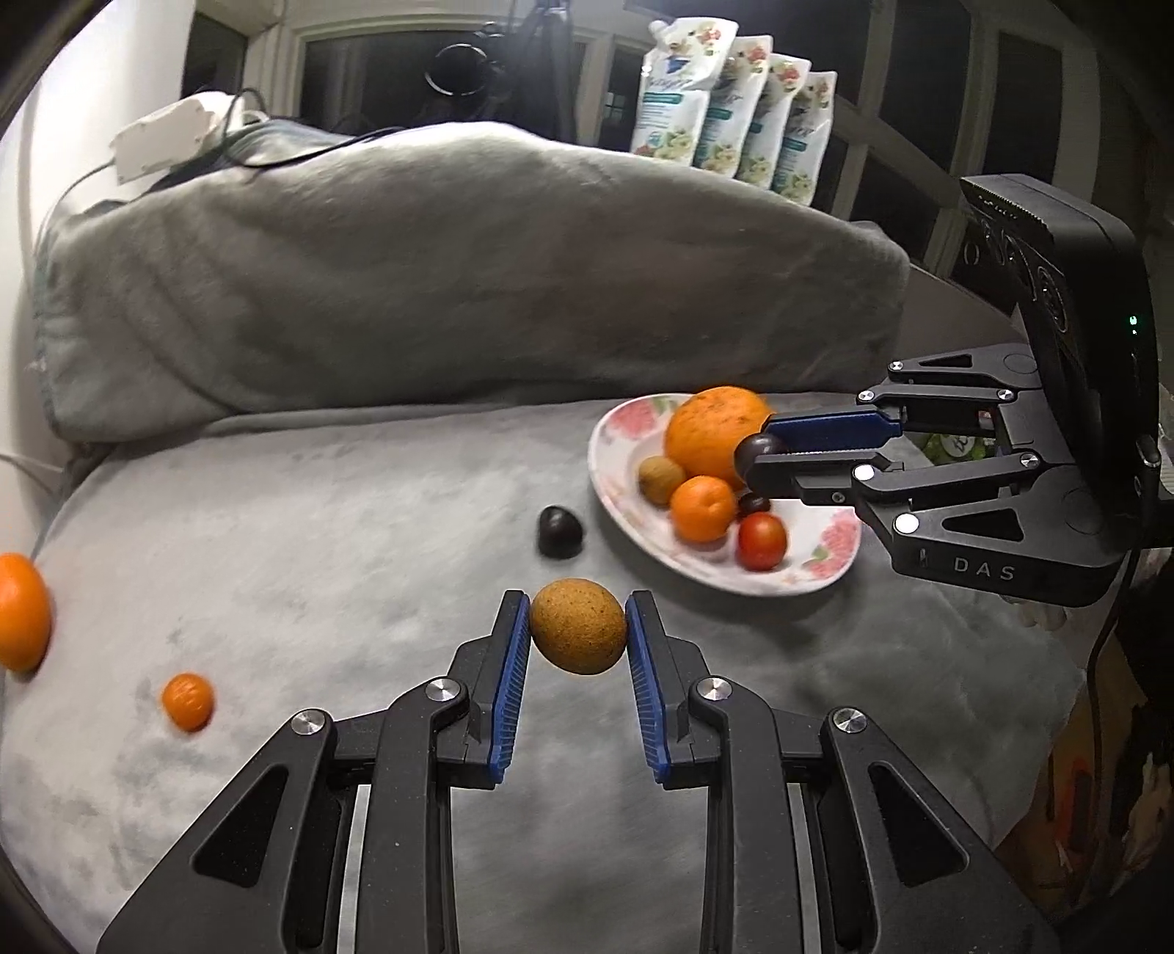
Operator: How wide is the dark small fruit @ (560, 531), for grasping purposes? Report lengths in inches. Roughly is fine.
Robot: 1 inch
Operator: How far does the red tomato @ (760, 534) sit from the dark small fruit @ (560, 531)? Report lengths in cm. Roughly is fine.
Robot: 11 centimetres
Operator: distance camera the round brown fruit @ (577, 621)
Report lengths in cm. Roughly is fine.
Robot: 11 centimetres
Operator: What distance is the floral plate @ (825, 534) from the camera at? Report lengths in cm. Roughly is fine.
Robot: 25 centimetres
